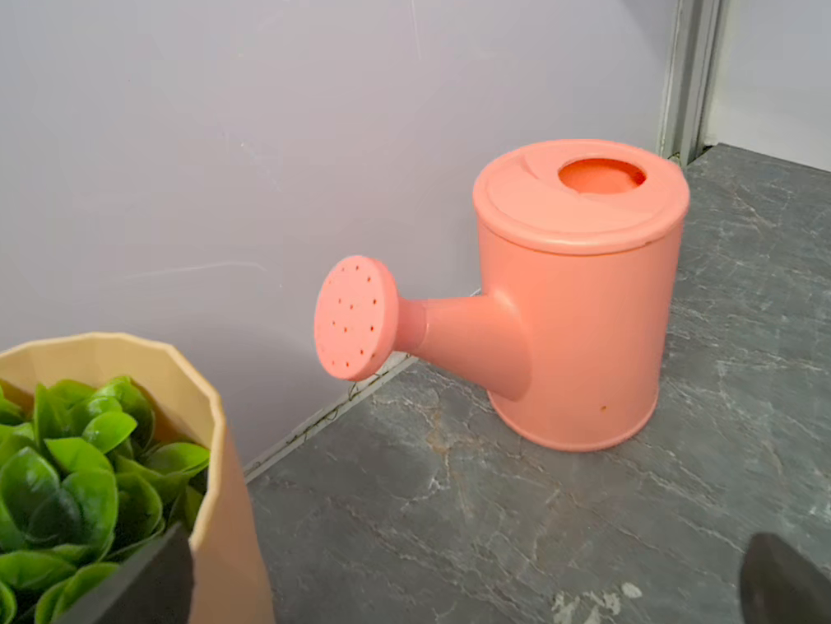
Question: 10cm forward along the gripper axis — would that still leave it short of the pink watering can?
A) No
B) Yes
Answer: B) Yes

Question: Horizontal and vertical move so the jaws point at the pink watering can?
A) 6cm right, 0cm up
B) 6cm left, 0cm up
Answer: A) 6cm right, 0cm up

